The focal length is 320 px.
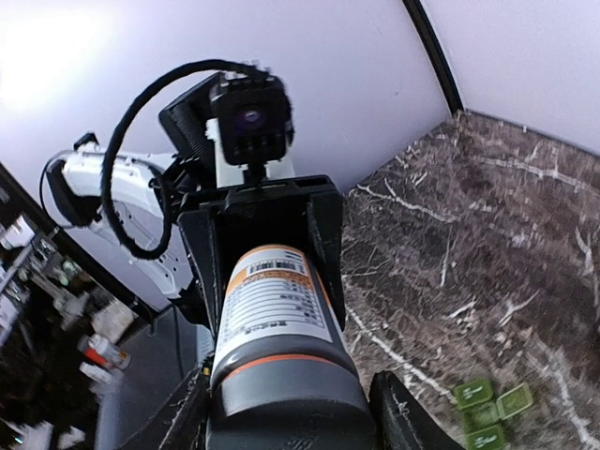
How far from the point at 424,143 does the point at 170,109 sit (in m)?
0.631

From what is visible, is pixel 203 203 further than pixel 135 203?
No

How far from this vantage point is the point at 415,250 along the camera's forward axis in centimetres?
50.6

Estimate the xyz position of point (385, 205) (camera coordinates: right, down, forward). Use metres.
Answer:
(0.191, -0.041, 0.630)

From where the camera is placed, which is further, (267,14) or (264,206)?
(267,14)

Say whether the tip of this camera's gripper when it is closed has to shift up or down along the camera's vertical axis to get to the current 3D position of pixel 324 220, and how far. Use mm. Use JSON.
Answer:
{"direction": "up", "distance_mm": 55}

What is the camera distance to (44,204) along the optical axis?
1.928ft

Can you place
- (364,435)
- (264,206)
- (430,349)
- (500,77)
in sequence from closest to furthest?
1. (364,435)
2. (264,206)
3. (430,349)
4. (500,77)

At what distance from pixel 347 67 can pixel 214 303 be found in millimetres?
672

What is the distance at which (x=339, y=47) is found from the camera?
25.24 inches

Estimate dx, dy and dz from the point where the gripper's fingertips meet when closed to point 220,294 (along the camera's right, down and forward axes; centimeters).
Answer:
(-3.5, -1.8, 5.9)

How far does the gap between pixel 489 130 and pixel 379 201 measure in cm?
30.7

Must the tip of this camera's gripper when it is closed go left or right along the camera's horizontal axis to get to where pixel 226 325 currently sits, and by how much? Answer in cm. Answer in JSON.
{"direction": "left", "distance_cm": 2.4}

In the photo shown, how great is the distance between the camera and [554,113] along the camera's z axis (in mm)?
451

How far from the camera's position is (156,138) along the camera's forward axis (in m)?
0.627

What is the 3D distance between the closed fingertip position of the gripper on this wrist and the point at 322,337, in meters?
0.019

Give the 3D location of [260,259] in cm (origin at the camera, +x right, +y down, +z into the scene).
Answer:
(-1.5, 1.6, 15.2)

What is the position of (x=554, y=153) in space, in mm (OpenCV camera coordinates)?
(489, -135, 448)

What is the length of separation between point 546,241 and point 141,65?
783 millimetres

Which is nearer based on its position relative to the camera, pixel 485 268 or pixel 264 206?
pixel 264 206

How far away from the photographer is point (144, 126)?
1.994 feet

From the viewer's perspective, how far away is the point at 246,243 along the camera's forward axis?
20.2cm

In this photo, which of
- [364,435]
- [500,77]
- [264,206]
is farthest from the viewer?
[500,77]

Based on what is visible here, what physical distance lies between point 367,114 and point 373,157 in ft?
0.361

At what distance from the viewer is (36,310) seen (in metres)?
2.624

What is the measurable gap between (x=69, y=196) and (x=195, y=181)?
25.7cm

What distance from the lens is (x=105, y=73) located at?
535mm
